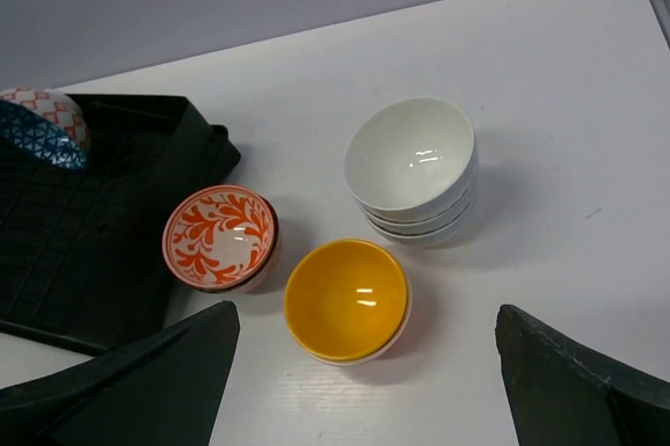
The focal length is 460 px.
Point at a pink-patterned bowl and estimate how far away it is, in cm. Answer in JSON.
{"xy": [46, 103], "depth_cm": 51.1}
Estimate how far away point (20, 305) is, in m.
0.54
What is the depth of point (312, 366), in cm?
45.2
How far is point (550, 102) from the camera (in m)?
0.51
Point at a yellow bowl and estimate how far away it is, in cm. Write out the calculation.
Location: (346, 298)
Endpoints: (302, 347), (392, 257)
Apparent span = √((392 − 302)² + (347 − 257)²) = 127 px
Real span ≈ 11.1 cm
Distance = focal length × real span ÷ apparent span = 460 × 11.1 ÷ 127 = 40.2 cm
